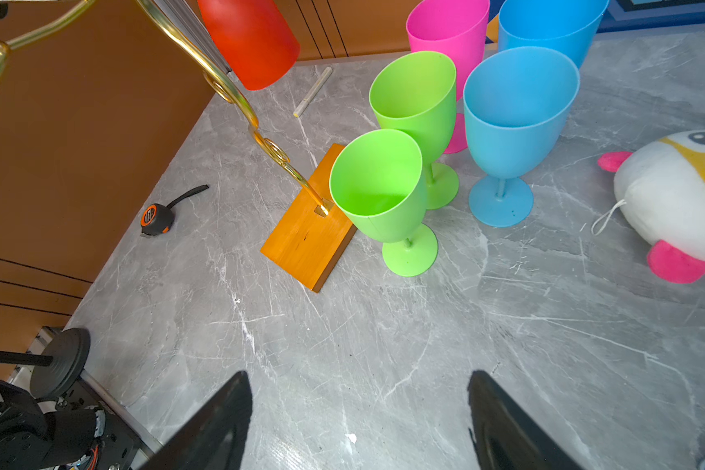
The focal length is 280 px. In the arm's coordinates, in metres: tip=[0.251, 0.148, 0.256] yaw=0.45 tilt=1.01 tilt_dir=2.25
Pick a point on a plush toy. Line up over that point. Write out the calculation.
Plush toy: at (680, 219)
Spot straight below the gripper: (435, 386)
Gap right in the picture: about 0.226 m
Gap up in the picture: about 0.113 m
Picture right, in the arm's axes = (cos(yaw), sin(yaw)) = (cos(0.45), sin(0.45)) = (0.900, 0.435)
Picture up, in the arm's axes = (-sin(yaw), cos(yaw)) = (-0.435, 0.900)
Move = gap right * picture right + gap up * picture up = 0.226 * (0.900, 0.435) + 0.113 * (-0.435, 0.900) = (0.154, 0.200) m
Target = tip + move = (0.251, 0.148) + (0.154, 0.200) = (0.405, 0.348) m
Length of the move = sqrt(0.154^2 + 0.200^2) = 0.252 m
Lined up before the move (within 0.02 m)? 0.252 >= 0.02, so no
